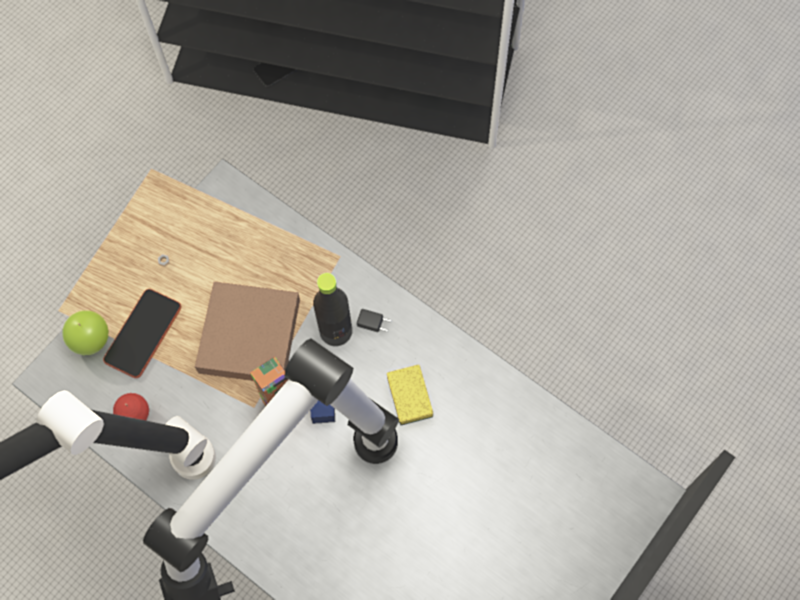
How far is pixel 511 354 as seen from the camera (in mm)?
2872

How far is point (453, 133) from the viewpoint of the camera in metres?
3.09

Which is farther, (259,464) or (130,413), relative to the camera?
(130,413)

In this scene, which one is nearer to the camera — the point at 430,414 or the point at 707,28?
the point at 430,414

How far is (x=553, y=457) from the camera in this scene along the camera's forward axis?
2.00 m

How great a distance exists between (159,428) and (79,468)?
3.673ft

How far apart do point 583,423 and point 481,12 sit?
1013 mm

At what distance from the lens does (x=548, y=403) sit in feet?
6.70

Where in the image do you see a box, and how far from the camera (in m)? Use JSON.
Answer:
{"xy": [246, 329], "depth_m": 2.058}

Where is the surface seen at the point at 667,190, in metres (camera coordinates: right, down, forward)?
(0.696, -0.285, 3.031)

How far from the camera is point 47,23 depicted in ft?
10.66

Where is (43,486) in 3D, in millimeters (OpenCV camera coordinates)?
(-846, 443, 2767)

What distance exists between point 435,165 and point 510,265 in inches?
13.52

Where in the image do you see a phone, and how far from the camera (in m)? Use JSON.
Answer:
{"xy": [142, 333], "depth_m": 2.090}

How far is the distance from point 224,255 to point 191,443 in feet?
1.38

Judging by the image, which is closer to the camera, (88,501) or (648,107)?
(88,501)

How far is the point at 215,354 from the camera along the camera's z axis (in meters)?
2.04

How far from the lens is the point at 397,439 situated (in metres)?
1.99

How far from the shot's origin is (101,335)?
2.04m
